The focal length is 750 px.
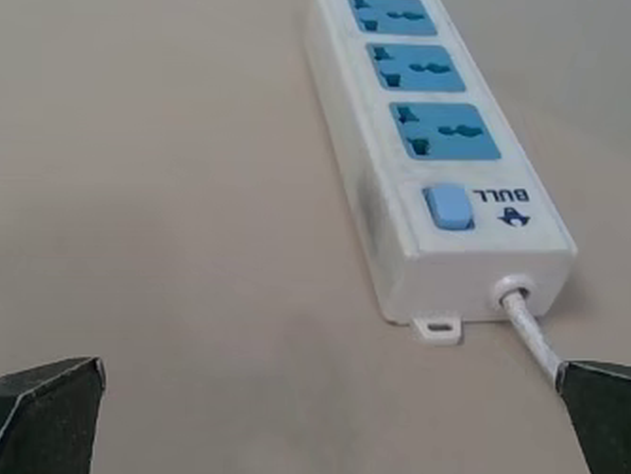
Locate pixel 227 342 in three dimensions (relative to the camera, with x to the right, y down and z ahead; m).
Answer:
(-0.028, 0.034, 0.234)

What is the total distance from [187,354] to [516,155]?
13.4cm

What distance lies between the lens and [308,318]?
247 mm

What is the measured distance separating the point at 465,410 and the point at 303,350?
0.177 ft

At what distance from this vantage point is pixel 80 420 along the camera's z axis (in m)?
0.090

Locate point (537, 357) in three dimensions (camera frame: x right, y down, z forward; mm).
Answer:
(74, 41, 250)

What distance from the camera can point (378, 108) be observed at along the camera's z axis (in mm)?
281

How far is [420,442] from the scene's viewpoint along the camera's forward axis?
0.219 meters

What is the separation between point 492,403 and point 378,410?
0.037 m

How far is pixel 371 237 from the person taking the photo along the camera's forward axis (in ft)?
0.858

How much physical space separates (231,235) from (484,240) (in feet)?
0.295

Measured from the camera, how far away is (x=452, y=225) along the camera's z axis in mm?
235

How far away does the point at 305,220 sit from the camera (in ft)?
0.929

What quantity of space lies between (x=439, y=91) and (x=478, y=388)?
0.117 m

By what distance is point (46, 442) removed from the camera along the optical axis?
0.250 ft

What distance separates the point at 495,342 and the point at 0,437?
207 millimetres

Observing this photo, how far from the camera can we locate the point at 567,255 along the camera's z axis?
0.776ft

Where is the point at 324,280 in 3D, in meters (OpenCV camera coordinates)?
(0.003, 0.015, 0.261)
